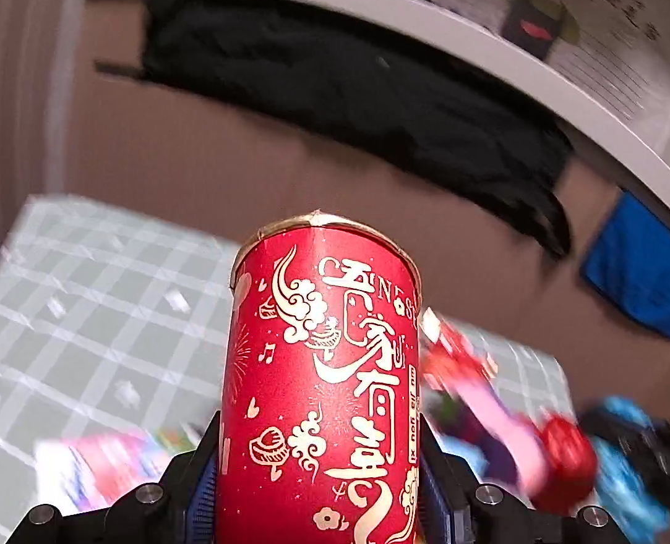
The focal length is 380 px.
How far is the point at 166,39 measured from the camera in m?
0.475

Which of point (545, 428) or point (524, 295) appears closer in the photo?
point (545, 428)

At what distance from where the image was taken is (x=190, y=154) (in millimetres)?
581

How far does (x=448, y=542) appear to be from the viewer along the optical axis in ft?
0.200

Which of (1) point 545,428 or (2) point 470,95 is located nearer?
(1) point 545,428

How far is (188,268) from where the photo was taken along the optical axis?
1.069 ft

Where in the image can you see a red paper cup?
(320, 397)

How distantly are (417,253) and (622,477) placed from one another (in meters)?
0.443

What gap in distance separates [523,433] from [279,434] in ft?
0.692

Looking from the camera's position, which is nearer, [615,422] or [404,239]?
[615,422]

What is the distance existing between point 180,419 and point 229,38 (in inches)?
20.10

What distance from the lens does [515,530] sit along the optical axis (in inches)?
2.26

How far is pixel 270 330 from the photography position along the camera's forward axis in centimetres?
8.0

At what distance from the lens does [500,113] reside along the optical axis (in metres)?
0.464

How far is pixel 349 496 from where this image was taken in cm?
6.3

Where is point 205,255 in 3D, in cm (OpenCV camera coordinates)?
(-12.2, -1.8, 34.8)

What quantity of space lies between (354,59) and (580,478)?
20.82 inches

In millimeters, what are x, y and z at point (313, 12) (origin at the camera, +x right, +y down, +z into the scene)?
(-25, -366, 440)
